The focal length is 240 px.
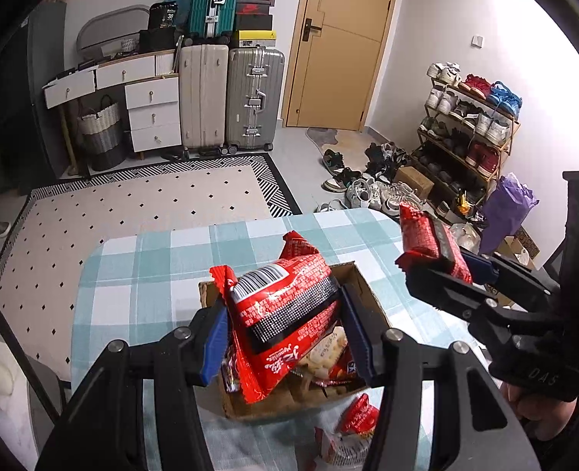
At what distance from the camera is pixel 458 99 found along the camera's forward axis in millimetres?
1293

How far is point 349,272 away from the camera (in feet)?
1.192

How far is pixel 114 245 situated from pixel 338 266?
48.5 cm

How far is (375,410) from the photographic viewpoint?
27.3 centimetres

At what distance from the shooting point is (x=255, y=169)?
5.926 ft

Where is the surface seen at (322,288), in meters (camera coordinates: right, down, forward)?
(0.017, 0.027, 0.119)

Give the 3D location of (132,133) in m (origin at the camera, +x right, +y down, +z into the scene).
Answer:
(-1.222, -0.784, 1.408)

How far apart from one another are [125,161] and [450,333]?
2.325 meters

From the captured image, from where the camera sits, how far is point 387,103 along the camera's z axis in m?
2.341

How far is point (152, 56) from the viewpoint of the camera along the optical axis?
1.043 metres

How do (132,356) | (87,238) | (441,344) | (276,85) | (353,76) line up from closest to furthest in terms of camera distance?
1. (132,356)
2. (441,344)
3. (87,238)
4. (276,85)
5. (353,76)

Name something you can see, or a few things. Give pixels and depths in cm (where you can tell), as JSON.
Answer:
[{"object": "red snack bag", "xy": [291, 290], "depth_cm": 11.3}, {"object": "biscuit packet", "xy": [325, 355], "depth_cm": 28.4}, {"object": "open cardboard box", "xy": [365, 286], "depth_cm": 33.6}, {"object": "teal checked cloth", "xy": [141, 278], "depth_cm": 40.0}, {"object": "patterned rug", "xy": [141, 202], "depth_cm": 134.9}, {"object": "shoe rack", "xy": [471, 132]}]

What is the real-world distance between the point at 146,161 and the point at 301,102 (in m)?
1.726

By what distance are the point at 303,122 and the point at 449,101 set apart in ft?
5.426

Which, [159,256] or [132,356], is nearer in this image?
[132,356]

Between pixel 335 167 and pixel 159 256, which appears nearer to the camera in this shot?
pixel 159 256

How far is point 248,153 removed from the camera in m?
1.969

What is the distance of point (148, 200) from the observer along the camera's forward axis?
1.368 metres
